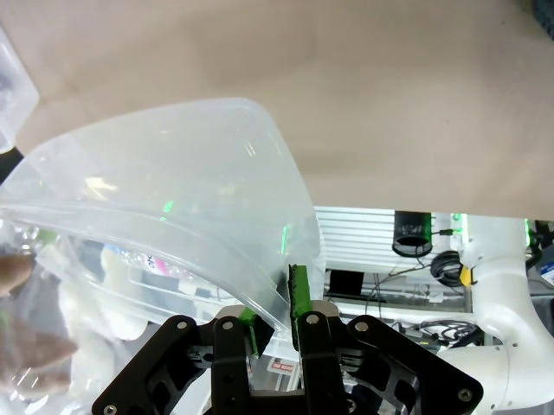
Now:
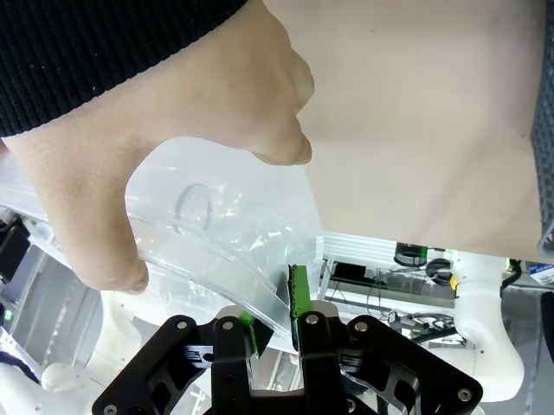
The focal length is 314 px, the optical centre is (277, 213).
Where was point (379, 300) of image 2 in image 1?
[379, 310]
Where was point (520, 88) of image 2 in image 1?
out of view
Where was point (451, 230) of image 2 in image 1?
[459, 180]
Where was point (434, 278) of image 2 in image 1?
[440, 279]
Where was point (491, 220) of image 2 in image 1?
[507, 156]
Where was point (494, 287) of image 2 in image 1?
[518, 264]
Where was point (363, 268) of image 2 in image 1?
[361, 275]
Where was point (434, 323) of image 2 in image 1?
[445, 333]
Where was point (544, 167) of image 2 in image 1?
out of view
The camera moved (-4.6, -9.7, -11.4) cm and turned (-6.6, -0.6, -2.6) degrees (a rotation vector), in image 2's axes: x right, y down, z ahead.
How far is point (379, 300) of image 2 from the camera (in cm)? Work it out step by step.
Match in image 1: (379, 310)
Lens distortion: too large to triangulate
Estimated depth ≈ 100.9 cm
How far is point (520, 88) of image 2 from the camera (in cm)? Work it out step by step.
Match in image 1: out of view, so can't triangulate
Estimated depth ≈ 21.0 cm
